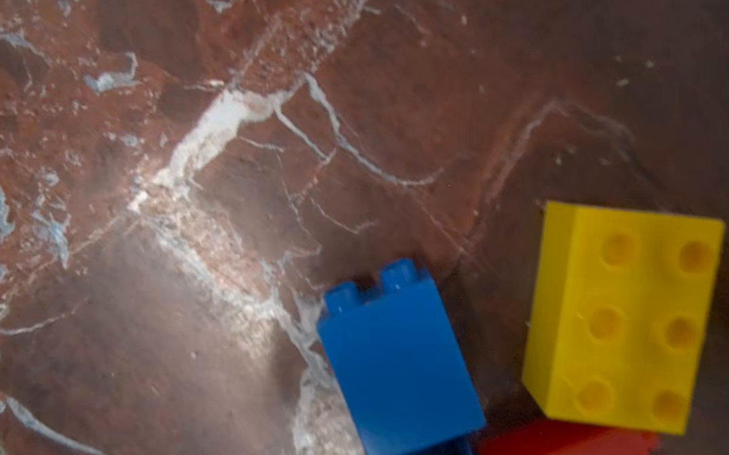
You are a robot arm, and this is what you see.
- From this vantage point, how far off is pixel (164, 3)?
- 12.3 centimeters
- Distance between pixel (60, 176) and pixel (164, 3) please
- 5.5 centimeters
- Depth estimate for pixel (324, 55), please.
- 12.4 centimeters
